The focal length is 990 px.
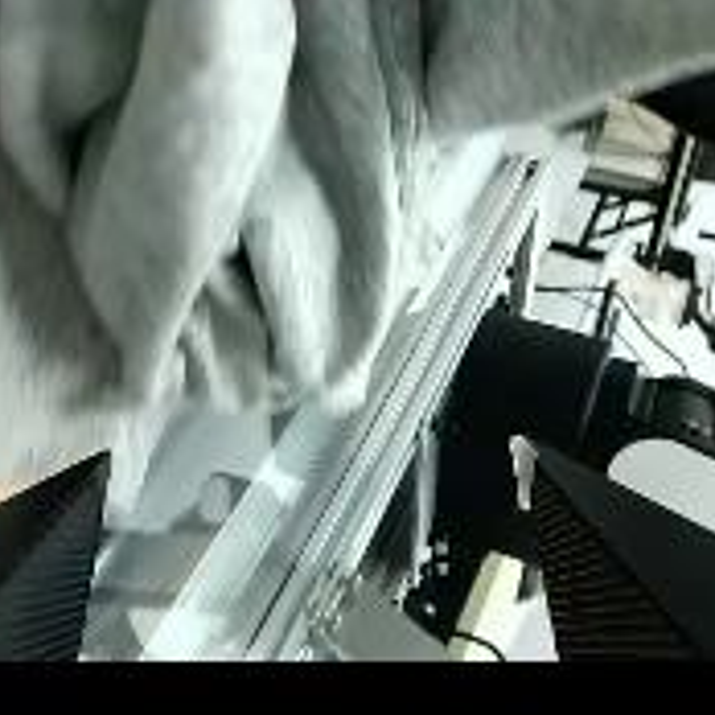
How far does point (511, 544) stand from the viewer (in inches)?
21.94

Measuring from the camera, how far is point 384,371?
0.495m

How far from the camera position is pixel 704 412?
0.542 m

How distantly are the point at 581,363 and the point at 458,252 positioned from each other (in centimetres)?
9.8

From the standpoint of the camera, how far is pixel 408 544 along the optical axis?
0.555 metres

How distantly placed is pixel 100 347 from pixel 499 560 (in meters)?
0.678

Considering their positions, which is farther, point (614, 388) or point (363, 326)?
point (614, 388)

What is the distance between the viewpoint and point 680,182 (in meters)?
2.615

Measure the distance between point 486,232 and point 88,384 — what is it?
0.404m

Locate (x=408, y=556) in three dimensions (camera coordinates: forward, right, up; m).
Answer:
(0.562, 0.029, -0.113)

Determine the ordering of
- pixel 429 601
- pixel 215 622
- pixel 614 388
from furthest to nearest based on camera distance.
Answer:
1. pixel 429 601
2. pixel 614 388
3. pixel 215 622

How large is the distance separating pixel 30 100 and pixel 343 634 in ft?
0.941

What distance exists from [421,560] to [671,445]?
0.162 m

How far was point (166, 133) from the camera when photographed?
6.33 inches

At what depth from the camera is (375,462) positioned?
468 millimetres

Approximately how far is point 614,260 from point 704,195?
1637mm

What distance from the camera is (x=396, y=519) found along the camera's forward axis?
1.683ft

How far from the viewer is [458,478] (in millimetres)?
547

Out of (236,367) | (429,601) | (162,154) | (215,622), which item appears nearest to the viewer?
(162,154)

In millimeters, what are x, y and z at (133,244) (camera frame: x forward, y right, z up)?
(178, -41, 21)

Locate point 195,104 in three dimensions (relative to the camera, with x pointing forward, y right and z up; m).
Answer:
(0.158, -0.026, 0.041)

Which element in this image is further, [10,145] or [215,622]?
[215,622]

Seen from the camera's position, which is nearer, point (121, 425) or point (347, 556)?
point (121, 425)
